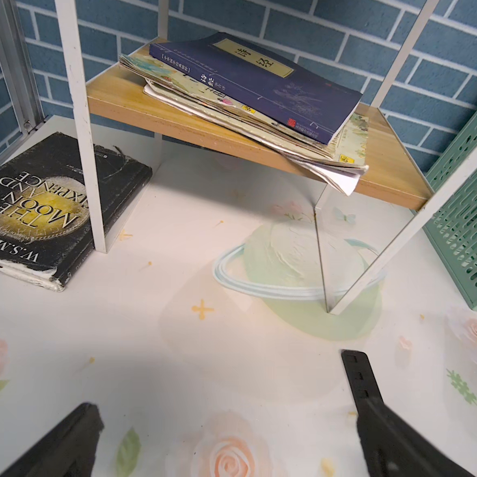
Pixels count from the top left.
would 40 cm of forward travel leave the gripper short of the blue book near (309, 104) No
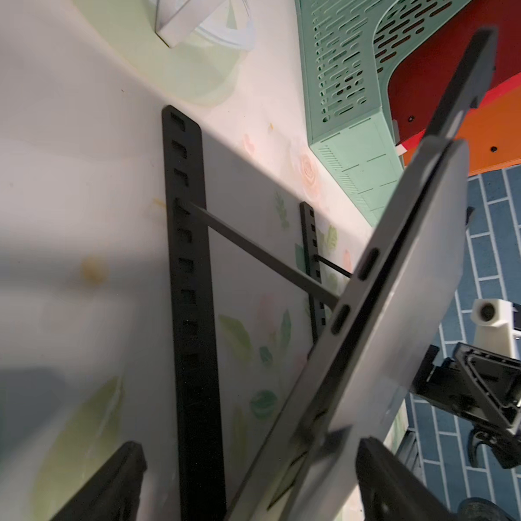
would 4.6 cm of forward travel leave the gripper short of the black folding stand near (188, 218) Yes
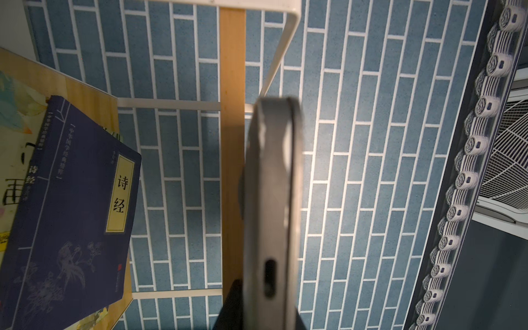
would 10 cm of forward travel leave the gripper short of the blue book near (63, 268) No
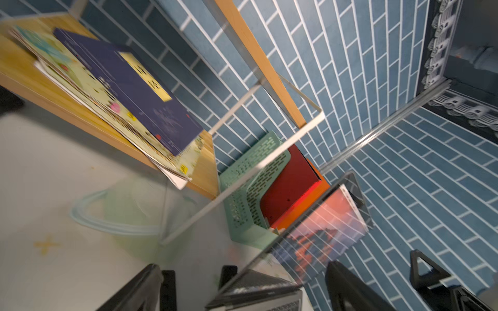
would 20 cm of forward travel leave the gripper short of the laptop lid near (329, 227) No
